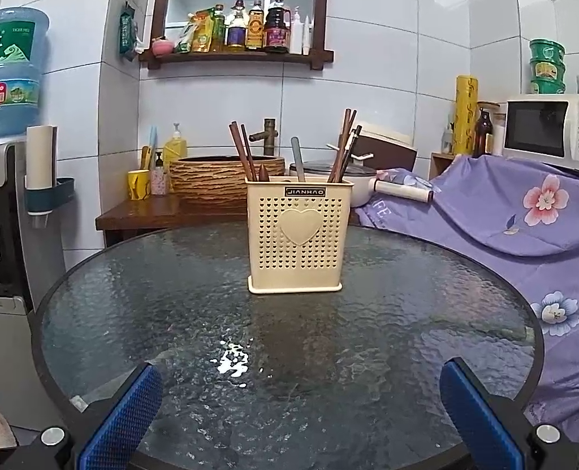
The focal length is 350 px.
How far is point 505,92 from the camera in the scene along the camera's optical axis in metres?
1.164

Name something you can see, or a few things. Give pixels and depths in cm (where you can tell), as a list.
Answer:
- cream perforated utensil holder [298, 238]: 46.5 cm
- basket [218, 177]: 98.1 cm
- purple flowered cloth [557, 234]: 70.4 cm
- round glass table [167, 313]
- microwave [557, 132]: 82.4 cm
- grey-handled utensil [297, 160]

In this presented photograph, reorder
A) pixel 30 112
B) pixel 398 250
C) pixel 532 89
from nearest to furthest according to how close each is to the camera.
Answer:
pixel 398 250
pixel 30 112
pixel 532 89

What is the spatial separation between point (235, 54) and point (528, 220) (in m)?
1.162

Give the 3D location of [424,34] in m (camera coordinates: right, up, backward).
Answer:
(0.609, 0.949, -1.331)

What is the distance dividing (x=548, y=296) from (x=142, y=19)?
65.99 inches

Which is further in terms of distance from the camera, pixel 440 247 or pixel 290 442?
pixel 440 247

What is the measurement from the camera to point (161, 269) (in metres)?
0.563

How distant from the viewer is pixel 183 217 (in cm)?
96.7

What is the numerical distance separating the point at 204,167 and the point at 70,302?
62.5cm

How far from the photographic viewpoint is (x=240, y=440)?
227 mm

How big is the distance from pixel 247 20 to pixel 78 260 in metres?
1.082

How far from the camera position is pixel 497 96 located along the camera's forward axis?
48.18 inches

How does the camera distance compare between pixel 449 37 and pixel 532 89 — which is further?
pixel 449 37

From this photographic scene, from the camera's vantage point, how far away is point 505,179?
0.982 m

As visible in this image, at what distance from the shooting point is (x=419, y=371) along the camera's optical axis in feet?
1.027

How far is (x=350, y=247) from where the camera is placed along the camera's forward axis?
0.711 m

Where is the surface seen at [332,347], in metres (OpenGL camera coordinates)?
(0.046, -0.121, -0.358)
